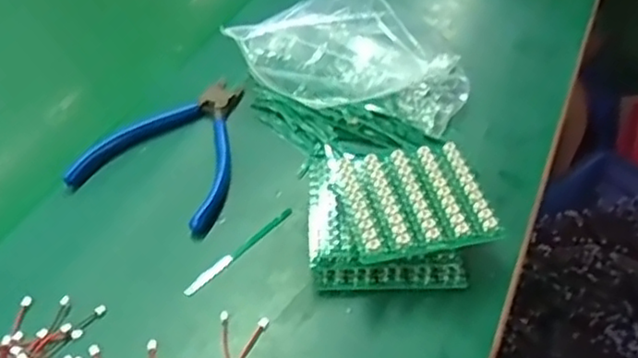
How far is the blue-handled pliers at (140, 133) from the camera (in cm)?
47.0
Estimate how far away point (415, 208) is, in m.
0.40
